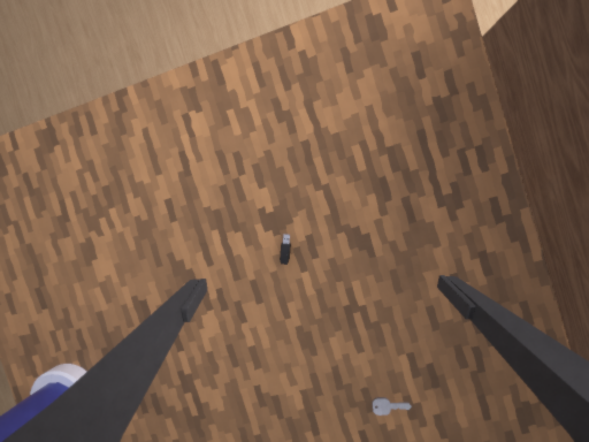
**What is the distance between the key seen at (387, 405) and the plug seen at (285, 250), measured point to point in inches? No need to be exact.**
10 inches

**What's the z-distance of the point at (329, 227) from the camera in inches? No need to be exact.**
13 inches

**depth of the plug seen at (285, 250)
Use inches. No need to be exact.**
13 inches

**Estimate, in the real 3D scene, the distance from the point at (117, 235) to the point at (226, 170). Use inches. No need to be exact.**
7 inches

**How long would a straight line from the point at (206, 218) to the point at (518, 241) be in inches? No need to be exact.**
16 inches

**Where along the depth axis is the point at (377, 137), counting from the camera in inches? No need to be exact.**
13 inches

